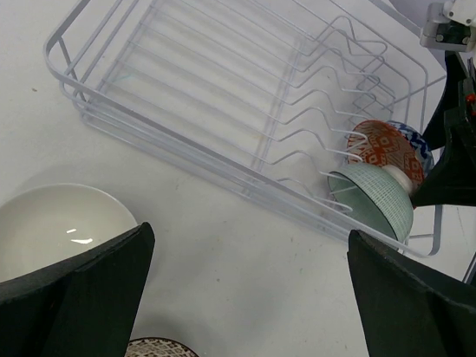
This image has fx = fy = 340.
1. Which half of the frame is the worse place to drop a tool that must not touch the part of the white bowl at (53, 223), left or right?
Left
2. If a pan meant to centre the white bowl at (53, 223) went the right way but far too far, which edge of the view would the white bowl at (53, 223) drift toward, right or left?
Right
